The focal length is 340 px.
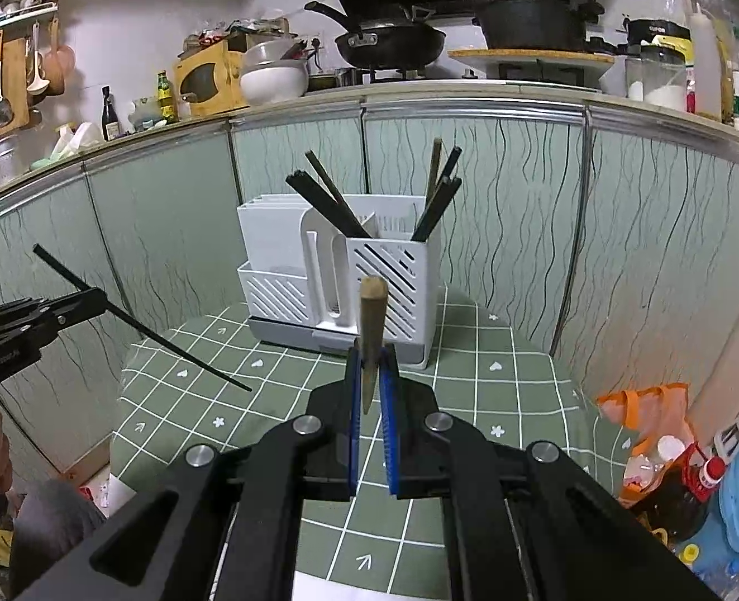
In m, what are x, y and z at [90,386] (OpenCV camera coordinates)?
(-0.706, 0.235, 0.642)

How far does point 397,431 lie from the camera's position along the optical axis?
0.273 ft

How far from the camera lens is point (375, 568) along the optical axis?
0.688 ft

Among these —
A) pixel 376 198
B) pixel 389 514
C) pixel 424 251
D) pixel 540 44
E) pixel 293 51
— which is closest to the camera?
pixel 389 514

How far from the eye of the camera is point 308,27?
110.7cm

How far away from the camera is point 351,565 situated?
0.21 meters

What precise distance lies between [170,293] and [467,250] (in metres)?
0.76

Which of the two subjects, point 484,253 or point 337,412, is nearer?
point 337,412

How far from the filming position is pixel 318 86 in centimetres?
86.3

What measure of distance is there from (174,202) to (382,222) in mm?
667

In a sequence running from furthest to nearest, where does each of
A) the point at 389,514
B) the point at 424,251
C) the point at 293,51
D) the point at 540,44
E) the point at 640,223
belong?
the point at 293,51 > the point at 540,44 > the point at 640,223 > the point at 424,251 > the point at 389,514

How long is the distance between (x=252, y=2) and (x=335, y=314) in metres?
1.72

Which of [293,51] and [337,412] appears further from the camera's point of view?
[293,51]

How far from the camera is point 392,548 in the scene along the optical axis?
22.4 cm

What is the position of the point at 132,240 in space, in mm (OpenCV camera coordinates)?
(-582, -137, 691)

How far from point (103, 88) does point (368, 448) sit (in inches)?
56.97

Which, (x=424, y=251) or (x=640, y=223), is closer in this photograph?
(x=424, y=251)

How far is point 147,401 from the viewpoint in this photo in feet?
1.18

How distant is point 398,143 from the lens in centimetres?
63.8

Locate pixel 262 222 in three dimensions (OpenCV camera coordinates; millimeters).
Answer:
(-128, -92, 390)

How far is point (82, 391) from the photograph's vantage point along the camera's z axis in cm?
62.1

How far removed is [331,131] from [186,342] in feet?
1.75

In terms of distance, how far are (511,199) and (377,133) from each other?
30.1cm
